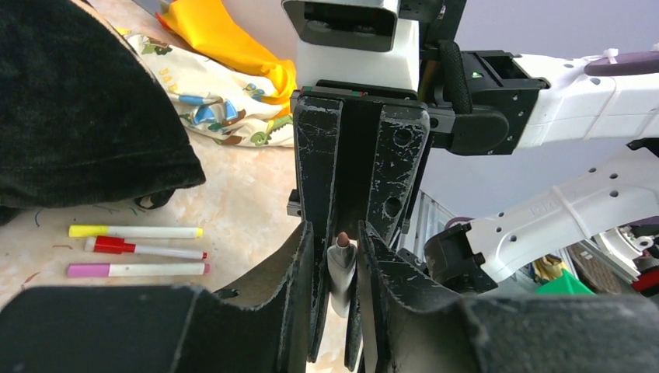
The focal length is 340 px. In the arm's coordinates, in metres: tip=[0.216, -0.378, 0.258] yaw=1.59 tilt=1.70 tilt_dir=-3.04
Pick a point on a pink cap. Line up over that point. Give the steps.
Pink cap: pixel (83, 270)
Going straight down, the gripper lands at: (325, 241)
Error right in the image ~ -0.127 m
Error up in the image ~ 0.072 m, after correcting for the viewing angle (in raw pixels, the point is below the landing spot)
Image right, in the arm's axes = (cos(yaw), sin(yaw)) = (cos(1.59), sin(1.59)) = (-0.019, 1.000)
Image up, in the arm's axes = (-sin(yaw), cos(yaw)) = (-1.000, -0.019)
Move = error right * image right + error up * image up = -0.127 * (-0.019, 1.000) + 0.072 * (-1.000, -0.019) = (-0.070, -0.128) m
Goal = tip + move = (0.216, -0.378) + (-0.070, -0.128) = (0.146, -0.506) m
Length of the move = sqrt((-0.070)**2 + (-0.128)**2) = 0.146 m
Lined up before the move (within 0.02 m)? 0.146 >= 0.02, so no
